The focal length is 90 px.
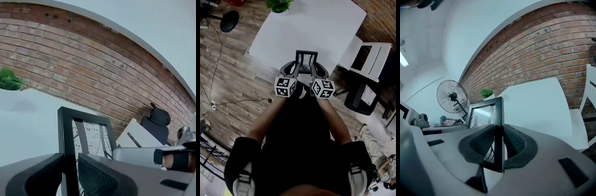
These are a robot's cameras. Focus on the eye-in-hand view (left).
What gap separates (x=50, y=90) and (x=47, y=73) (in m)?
0.13

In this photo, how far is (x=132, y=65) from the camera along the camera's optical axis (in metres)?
0.83

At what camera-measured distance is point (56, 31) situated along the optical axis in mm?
603

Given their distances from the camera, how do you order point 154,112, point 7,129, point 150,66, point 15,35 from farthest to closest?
point 150,66 → point 154,112 → point 15,35 → point 7,129

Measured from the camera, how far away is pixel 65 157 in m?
0.10

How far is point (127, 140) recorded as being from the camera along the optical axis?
0.71m

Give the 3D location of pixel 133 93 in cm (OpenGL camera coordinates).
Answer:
(32.2, 3.9, -89.9)

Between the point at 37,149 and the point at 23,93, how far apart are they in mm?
440

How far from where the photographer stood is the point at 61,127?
0.11m

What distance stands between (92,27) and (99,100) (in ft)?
1.93

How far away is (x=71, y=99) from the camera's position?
2.471ft

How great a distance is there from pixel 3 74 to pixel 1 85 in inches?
1.63

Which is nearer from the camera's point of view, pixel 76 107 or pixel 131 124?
pixel 76 107

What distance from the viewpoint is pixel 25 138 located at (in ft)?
0.70

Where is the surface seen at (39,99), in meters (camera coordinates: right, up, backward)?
(-0.361, -0.006, -0.520)

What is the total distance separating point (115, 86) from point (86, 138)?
736 mm

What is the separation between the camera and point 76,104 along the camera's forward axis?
77.5cm

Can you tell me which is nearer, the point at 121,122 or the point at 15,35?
the point at 15,35

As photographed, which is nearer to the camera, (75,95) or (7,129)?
(7,129)

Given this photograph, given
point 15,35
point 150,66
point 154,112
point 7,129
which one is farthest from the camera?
point 150,66

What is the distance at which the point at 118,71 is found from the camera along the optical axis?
2.649 feet

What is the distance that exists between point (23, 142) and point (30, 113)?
0.557ft

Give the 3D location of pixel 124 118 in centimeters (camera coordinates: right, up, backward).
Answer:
(26.5, -19.5, -94.2)
